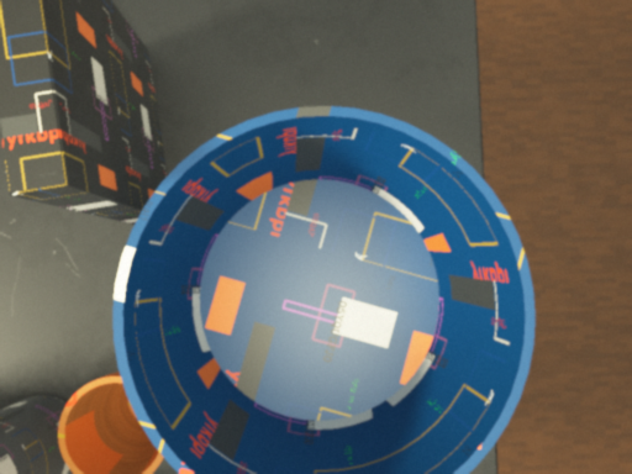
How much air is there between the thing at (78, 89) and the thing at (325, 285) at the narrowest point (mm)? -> 15
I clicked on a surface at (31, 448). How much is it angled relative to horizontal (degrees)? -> 90
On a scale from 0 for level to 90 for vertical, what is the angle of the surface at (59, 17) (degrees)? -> 90
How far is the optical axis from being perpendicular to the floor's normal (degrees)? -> 87
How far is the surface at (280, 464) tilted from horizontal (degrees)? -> 84
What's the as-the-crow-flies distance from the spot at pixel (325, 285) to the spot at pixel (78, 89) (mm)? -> 174
